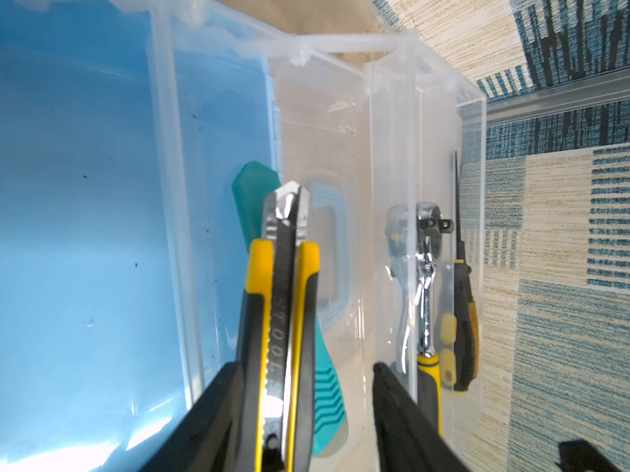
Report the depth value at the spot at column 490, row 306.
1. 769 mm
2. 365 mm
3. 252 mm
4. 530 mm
4
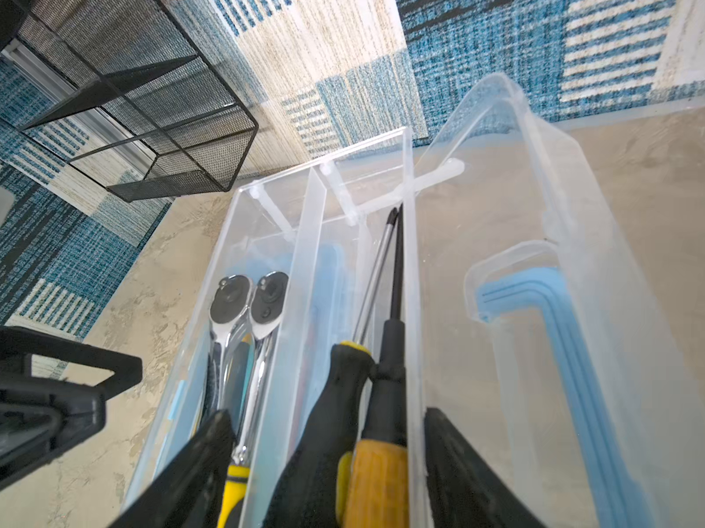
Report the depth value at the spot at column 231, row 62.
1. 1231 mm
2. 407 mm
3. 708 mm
2
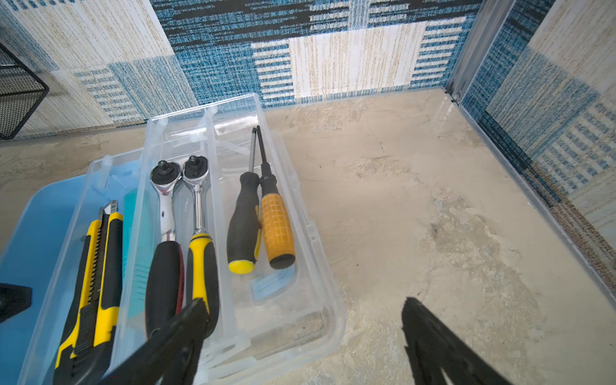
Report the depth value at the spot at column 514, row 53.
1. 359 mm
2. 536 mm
1
